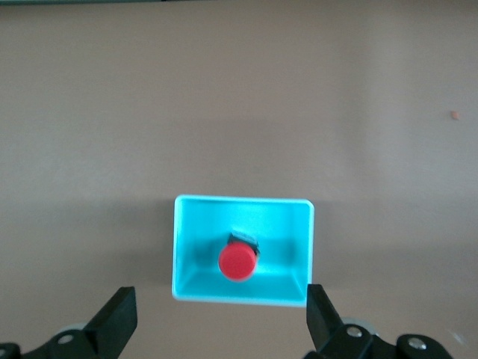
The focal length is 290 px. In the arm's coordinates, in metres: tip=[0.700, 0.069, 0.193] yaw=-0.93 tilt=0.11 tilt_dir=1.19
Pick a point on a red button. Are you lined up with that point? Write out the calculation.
Red button: at (237, 258)
Spot straight below the gripper: (239, 243)
Offset right in the picture ~ -0.001 m
Offset up in the picture ~ -0.013 m
Picture right, in the arm's axes = (cos(yaw), sin(yaw)) = (cos(-0.93), sin(-0.93)) = (0.598, -0.802)
Picture up, in the arm's axes = (-sin(yaw), cos(yaw)) = (0.802, 0.598)
Move = offset right * picture right + offset up * picture up = -0.001 * (0.598, -0.802) + (-0.013) * (0.802, 0.598) = (-0.011, -0.007) m
Target = tip + move = (0.700, 0.069) + (-0.011, -0.007) = (0.689, 0.062) m
Distance to move = sqrt((-0.011)**2 + (-0.007)**2) = 0.013 m
Lined up (within 0.02 m)? 0.013 < 0.02, so yes
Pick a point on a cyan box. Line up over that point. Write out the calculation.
Cyan box: at (279, 224)
Spot straight below the gripper: (239, 243)
Offset right in the picture ~ 0.046 m
Offset up in the picture ~ 0.010 m
Picture right, in the arm's axes = (cos(yaw), sin(yaw)) = (cos(-0.93), sin(-0.93)) = (0.598, -0.802)
Picture up, in the arm's axes = (-sin(yaw), cos(yaw)) = (0.802, 0.598)
Move = offset right * picture right + offset up * picture up = 0.046 * (0.598, -0.802) + 0.010 * (0.802, 0.598) = (0.036, -0.031) m
Target = tip + move = (0.700, 0.069) + (0.036, -0.031) = (0.736, 0.038) m
Distance to move = sqrt(0.036**2 + (-0.031)**2) = 0.048 m
Lined up before moving (within 0.02 m)? 0.048 >= 0.02, so no
